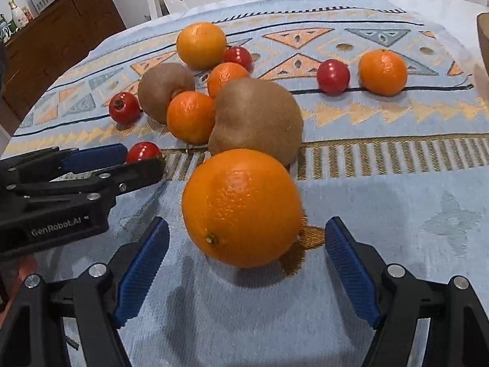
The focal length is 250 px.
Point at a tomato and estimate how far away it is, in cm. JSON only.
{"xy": [333, 75], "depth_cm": 18.4}
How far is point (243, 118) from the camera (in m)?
0.14
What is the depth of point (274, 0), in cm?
40.2
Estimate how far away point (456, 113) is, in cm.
15.0
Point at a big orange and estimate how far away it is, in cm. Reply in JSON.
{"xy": [241, 202], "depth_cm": 9.6}
